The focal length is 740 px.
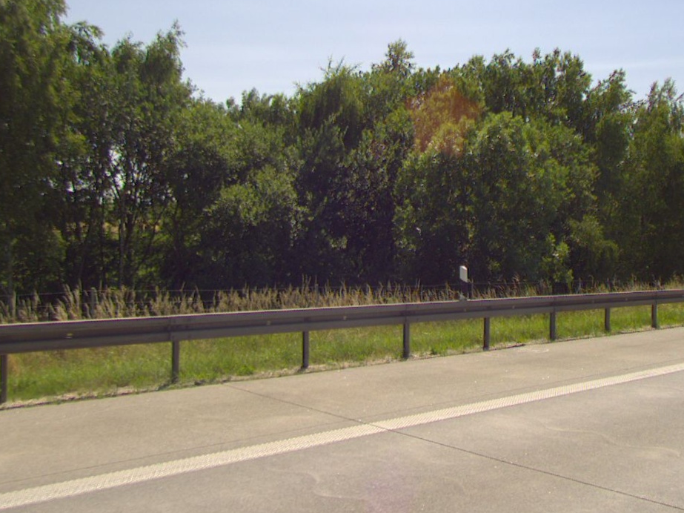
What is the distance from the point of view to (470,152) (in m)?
22.6

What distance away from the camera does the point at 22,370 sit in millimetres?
10856

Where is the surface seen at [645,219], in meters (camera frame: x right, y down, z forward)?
(20.58, -2.43, 49.20)

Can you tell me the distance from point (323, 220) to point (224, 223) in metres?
6.76

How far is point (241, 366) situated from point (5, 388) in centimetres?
294

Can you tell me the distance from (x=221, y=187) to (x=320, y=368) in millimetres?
17136

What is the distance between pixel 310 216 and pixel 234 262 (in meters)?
3.50

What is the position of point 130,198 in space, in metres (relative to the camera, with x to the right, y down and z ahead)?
(-10.10, -2.70, 35.51)

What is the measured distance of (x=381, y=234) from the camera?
91.5 feet

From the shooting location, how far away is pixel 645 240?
4656 cm

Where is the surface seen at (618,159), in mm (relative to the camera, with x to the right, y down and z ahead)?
(15442, -5217, 40659)

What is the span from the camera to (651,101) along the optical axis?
43.5m

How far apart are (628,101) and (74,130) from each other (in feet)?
103

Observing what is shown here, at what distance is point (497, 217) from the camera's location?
21.8 metres

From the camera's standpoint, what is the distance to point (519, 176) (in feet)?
73.0

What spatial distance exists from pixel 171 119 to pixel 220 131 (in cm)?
196

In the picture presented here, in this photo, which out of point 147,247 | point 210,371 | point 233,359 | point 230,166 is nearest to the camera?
point 210,371

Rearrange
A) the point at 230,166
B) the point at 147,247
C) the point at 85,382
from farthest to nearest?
the point at 147,247, the point at 230,166, the point at 85,382

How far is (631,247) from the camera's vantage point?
43541mm

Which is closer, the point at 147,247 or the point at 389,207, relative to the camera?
the point at 389,207

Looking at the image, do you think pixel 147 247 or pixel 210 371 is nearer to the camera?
pixel 210 371

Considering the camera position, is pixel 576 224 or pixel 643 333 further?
pixel 576 224

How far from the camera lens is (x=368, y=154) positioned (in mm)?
28803
